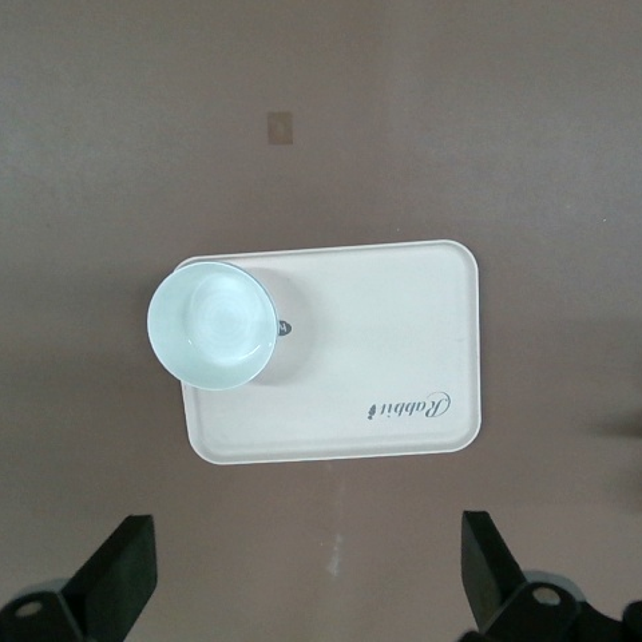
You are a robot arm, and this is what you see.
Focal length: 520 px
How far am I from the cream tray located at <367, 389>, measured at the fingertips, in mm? Roughly 380 millimeters.
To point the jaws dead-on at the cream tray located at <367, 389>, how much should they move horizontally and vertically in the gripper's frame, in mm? Right: 34 millimeters, down: 37 millimeters.
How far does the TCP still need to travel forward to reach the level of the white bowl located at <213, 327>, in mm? Roughly 360 millimeters.
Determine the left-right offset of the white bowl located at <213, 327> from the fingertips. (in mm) Left: 121 millimeters.
